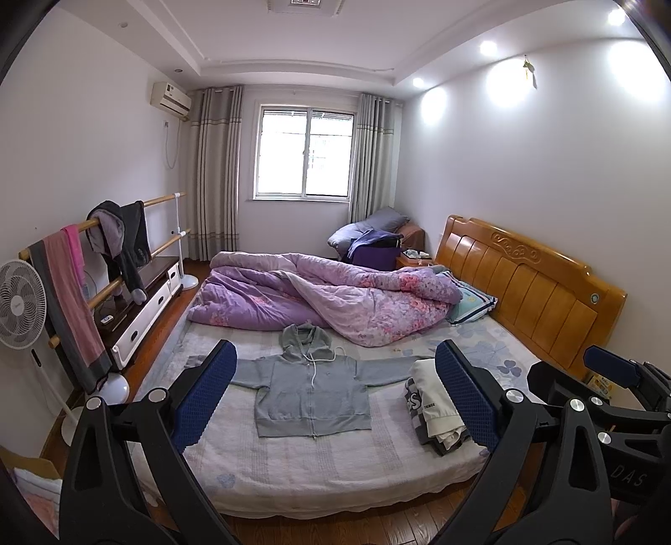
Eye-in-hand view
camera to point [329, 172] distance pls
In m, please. 3.661 metres.
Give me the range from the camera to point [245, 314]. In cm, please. 131.2 centimetres.
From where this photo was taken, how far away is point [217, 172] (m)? 3.130 metres.
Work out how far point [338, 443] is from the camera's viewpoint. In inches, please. 28.6 inches.
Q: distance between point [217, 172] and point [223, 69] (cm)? 146.9 centimetres.
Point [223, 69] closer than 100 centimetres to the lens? No.
